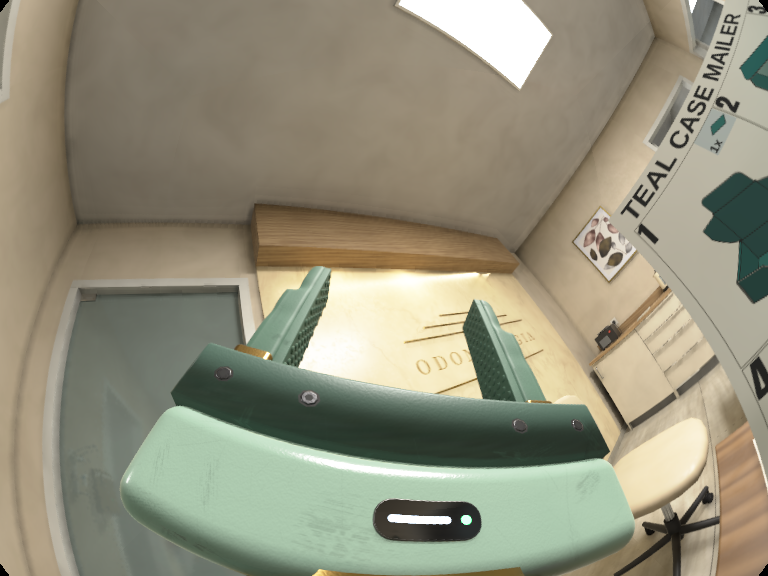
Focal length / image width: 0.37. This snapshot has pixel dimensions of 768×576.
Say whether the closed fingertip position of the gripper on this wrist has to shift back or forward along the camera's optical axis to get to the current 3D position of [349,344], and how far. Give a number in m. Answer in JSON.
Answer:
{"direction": "forward", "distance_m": 1.306}

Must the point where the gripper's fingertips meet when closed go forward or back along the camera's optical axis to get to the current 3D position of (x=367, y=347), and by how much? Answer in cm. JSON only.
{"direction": "forward", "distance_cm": 134.2}

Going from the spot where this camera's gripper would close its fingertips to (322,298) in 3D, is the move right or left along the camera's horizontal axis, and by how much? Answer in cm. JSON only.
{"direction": "left", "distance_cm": 3.8}

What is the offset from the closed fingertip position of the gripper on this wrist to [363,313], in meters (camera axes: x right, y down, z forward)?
(-0.129, 0.143, 1.508)

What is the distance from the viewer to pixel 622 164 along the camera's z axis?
227.8 centimetres

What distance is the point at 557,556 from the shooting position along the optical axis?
0.028 meters

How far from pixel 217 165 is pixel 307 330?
1.773m

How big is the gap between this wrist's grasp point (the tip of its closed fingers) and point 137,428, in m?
1.277

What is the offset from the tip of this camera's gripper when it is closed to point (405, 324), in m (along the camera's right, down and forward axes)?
(0.124, 0.219, 1.591)

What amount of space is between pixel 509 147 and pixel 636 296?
216.0cm

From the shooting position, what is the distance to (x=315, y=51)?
1130mm

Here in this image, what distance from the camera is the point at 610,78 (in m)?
1.795

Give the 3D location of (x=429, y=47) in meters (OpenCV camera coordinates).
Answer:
(0.281, -1.487, 1.305)

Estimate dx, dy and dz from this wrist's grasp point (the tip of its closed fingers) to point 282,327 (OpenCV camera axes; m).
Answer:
(-0.044, 0.007, -0.058)

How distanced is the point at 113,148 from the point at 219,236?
931 millimetres

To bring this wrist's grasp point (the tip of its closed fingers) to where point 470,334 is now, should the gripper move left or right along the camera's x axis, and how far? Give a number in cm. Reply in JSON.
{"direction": "right", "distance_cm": 3.6}

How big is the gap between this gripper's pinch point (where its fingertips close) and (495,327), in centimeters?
5.3

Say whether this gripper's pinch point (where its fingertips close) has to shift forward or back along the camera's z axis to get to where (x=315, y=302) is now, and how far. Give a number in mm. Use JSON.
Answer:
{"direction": "back", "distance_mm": 34}

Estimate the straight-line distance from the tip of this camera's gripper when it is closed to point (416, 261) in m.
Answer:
2.030

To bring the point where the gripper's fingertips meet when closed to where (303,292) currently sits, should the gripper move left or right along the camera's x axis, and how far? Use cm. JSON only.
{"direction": "left", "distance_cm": 4.3}
